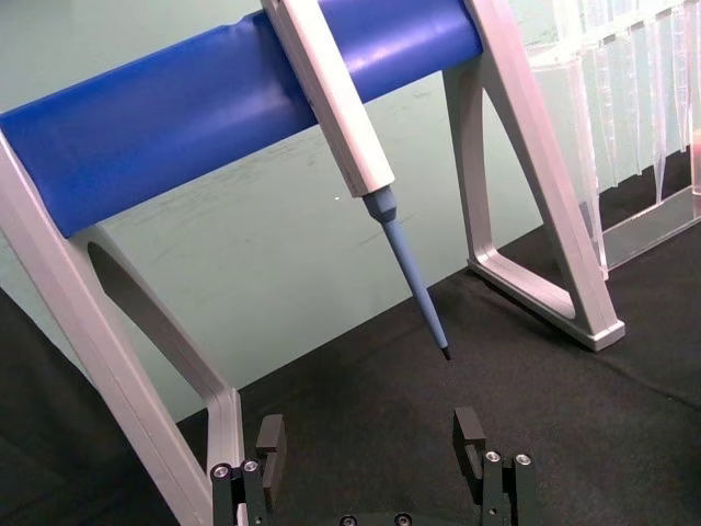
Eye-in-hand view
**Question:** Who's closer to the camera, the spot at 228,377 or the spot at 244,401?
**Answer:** The spot at 244,401

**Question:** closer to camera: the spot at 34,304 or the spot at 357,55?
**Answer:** The spot at 357,55

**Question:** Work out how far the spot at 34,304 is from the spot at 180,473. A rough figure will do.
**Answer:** ~48 centimeters

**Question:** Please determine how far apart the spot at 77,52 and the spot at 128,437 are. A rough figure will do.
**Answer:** ~52 centimeters

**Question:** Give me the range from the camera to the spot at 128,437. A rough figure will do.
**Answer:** ~23 centimeters

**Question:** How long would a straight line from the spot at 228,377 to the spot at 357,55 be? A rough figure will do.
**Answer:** ~60 centimeters

